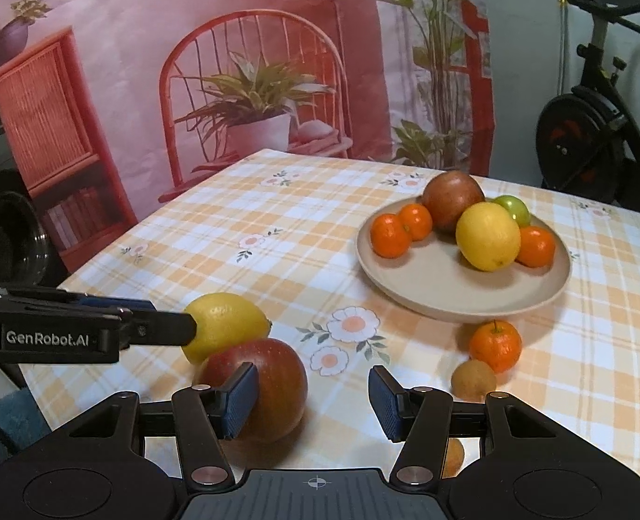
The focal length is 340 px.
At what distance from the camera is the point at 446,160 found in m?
0.936

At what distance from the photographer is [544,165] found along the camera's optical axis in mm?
1230

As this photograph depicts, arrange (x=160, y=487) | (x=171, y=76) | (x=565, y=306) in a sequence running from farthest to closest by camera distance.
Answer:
1. (x=171, y=76)
2. (x=565, y=306)
3. (x=160, y=487)

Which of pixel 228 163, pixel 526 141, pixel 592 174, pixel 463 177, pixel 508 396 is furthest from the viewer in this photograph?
pixel 526 141

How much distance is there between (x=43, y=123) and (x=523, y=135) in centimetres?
168.0

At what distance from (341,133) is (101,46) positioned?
0.575 meters

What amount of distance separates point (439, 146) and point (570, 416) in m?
0.873

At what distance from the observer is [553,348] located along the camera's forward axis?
20.5 cm

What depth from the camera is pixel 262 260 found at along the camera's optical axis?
35.1 centimetres

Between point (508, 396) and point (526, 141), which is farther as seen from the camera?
point (526, 141)

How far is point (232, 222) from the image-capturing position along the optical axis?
43.4 centimetres

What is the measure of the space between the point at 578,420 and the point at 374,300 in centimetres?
18.2

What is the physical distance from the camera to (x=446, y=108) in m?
0.855

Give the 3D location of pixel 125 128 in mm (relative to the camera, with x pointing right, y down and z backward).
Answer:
(-385, -272, -587)

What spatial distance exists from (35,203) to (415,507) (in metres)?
0.812

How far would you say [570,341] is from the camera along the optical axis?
0.675ft

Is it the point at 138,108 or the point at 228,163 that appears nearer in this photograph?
the point at 138,108

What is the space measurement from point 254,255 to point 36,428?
0.946ft

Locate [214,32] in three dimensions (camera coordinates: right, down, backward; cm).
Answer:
(-20.5, -45.9, -56.5)

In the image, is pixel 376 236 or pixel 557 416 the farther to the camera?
pixel 376 236

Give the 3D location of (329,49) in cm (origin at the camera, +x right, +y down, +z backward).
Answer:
(2.3, -46.9, -67.5)

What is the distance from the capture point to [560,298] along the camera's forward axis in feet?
0.798

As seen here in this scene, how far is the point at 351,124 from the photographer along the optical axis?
795 millimetres
